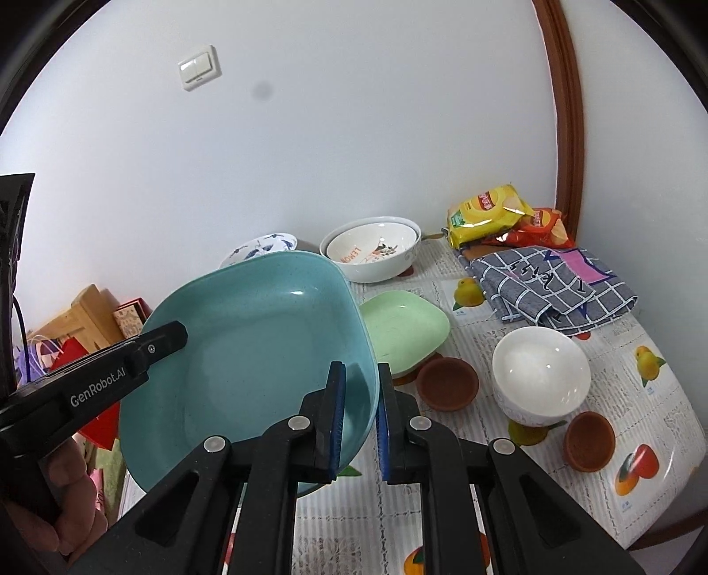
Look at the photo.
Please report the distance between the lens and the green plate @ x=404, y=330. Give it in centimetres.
Around 40.0cm.
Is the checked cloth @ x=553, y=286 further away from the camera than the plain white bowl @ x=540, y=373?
Yes
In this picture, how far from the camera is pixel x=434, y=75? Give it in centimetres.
I'd say 39.9cm.
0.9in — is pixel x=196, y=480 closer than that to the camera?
No
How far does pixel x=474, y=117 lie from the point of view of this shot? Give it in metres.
0.454m or so.
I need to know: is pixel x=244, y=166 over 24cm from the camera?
Yes
